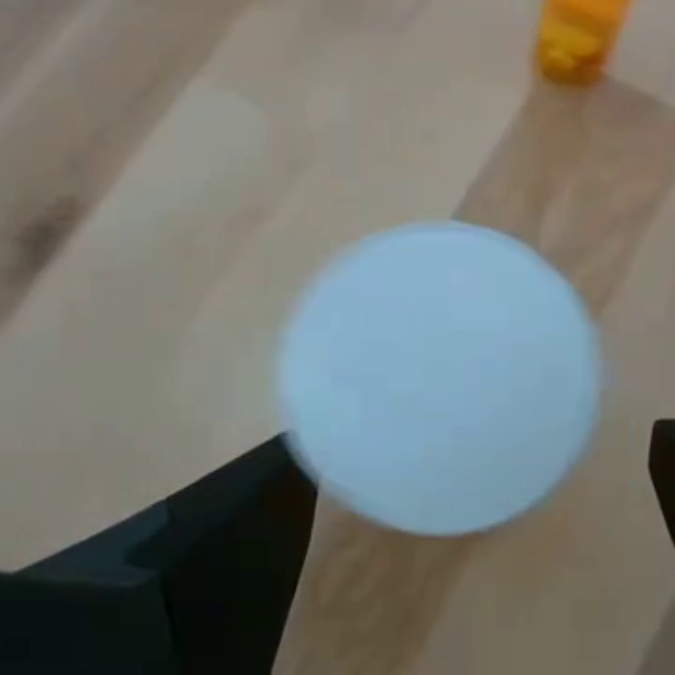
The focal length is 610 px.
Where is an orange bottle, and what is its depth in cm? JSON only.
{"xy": [580, 36], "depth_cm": 15.3}
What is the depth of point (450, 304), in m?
0.08
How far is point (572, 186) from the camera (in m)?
0.16
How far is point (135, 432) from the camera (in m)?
0.15
